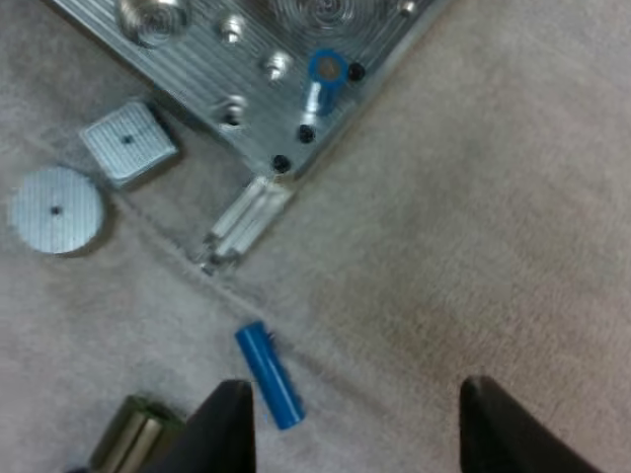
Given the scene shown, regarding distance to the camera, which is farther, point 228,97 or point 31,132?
point 31,132

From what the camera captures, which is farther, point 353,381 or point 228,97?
point 353,381

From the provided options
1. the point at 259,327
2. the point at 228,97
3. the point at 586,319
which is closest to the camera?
the point at 228,97

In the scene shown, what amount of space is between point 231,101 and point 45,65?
133mm

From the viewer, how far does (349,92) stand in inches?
13.51

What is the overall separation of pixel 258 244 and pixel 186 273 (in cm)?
4.8

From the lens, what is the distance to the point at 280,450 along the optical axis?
0.378m

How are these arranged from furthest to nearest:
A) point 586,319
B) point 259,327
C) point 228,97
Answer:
point 586,319
point 259,327
point 228,97

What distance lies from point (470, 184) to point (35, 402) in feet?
0.983

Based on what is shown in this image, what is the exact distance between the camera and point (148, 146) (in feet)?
1.170

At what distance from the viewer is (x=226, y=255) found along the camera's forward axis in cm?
36.7

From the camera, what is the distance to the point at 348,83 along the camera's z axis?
0.343 m

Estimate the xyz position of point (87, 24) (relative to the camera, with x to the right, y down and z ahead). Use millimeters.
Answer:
(-120, -112, 331)

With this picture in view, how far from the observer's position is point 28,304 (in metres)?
0.371

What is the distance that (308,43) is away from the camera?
1.121ft

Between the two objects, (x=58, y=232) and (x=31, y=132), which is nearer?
(x=58, y=232)

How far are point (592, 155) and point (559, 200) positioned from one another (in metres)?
0.039

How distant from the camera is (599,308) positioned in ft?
1.330

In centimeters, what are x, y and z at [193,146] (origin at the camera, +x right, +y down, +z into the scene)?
(-7.6, -5.6, 38.8)

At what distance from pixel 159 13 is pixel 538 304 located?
0.950 feet

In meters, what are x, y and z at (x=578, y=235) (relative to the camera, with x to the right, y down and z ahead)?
(0.175, -0.001, 0.409)

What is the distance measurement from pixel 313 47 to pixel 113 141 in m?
0.125

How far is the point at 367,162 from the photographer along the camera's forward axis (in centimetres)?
40.0
